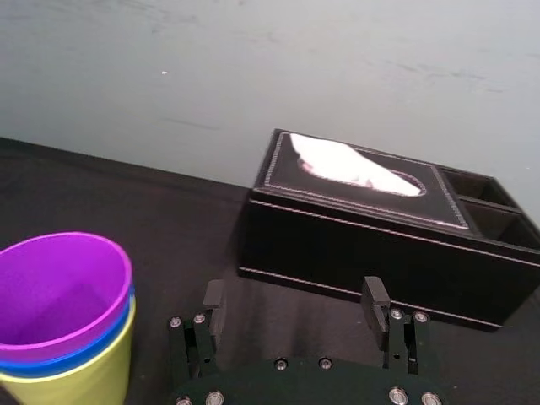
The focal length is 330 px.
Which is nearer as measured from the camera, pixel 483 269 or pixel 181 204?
pixel 483 269

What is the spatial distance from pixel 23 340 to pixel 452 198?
1.046ft

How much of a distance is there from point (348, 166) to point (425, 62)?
373mm

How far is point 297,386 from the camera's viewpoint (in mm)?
113

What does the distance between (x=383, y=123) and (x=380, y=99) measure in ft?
0.15

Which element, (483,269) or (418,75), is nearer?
(483,269)

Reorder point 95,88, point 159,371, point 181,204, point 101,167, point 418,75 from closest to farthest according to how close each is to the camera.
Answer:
point 159,371 → point 181,204 → point 101,167 → point 418,75 → point 95,88

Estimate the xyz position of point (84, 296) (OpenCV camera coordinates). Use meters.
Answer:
(-0.107, 0.050, 0.187)

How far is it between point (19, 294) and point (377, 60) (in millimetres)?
565

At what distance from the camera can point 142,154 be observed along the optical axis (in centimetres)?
71.1

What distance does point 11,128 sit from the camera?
0.72 meters

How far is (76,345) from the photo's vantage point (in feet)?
0.42

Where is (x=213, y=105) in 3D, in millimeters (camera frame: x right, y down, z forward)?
(-113, -195, 629)

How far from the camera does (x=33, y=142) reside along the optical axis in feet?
2.39

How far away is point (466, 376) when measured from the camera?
0.847ft

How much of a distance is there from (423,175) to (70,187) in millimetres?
369

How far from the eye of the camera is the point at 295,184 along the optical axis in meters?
0.26

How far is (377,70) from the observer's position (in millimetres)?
556

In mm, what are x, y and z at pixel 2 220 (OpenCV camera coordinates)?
(-252, 12, 307)

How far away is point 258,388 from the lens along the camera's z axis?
113mm

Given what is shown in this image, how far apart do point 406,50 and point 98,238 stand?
21.53 inches

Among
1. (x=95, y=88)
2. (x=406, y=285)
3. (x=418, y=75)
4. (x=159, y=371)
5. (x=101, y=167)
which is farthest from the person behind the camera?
(x=95, y=88)

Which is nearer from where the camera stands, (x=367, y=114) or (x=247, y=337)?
(x=247, y=337)
